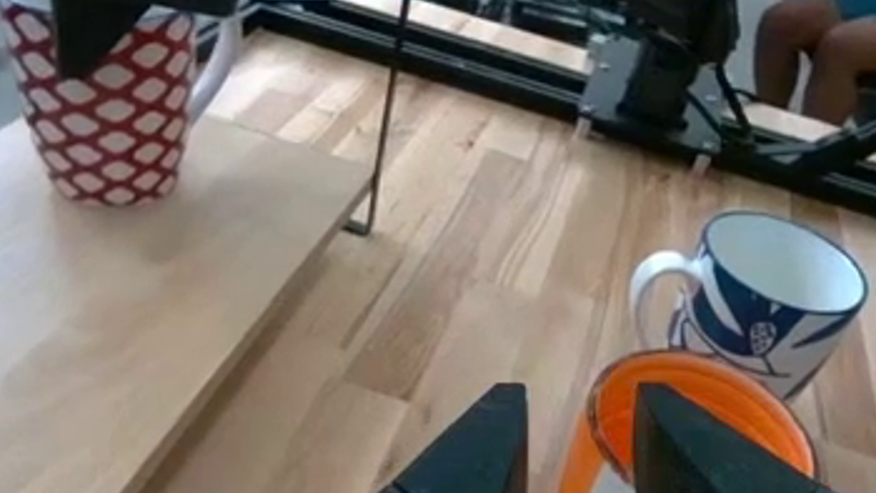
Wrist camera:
The orange mug near (596, 459) sits 18.2 cm from the gripper's fingertips.
Relative to my fingers, the blue mug near (802, 306) is on my right.
Projected onto the approach axis, the distance from the fingertips to the blue mug near (802, 306) comes to 28.7 cm.
